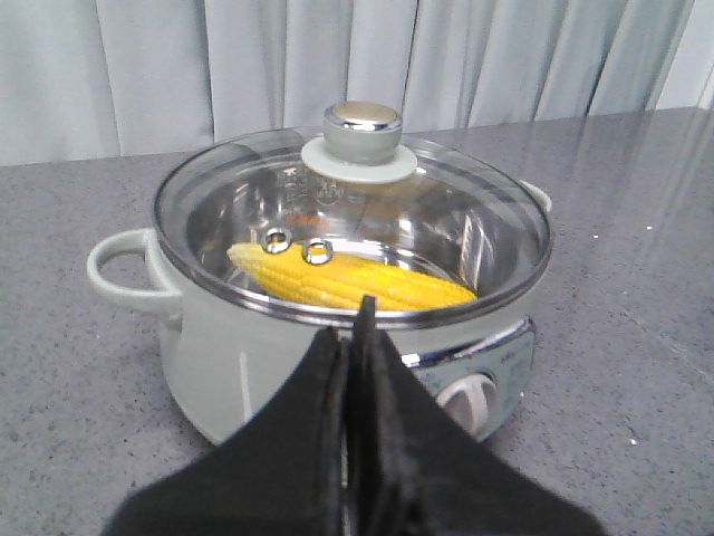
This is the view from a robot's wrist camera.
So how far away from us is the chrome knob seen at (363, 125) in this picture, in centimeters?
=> about 29.6 centimeters
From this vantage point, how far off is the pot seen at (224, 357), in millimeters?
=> about 274 millimeters
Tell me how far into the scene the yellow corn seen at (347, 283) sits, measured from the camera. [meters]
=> about 0.342 meters
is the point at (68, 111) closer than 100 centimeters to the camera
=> yes
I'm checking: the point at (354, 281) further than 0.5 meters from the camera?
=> no
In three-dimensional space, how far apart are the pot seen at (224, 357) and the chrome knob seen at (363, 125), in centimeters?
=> about 14.1 centimeters
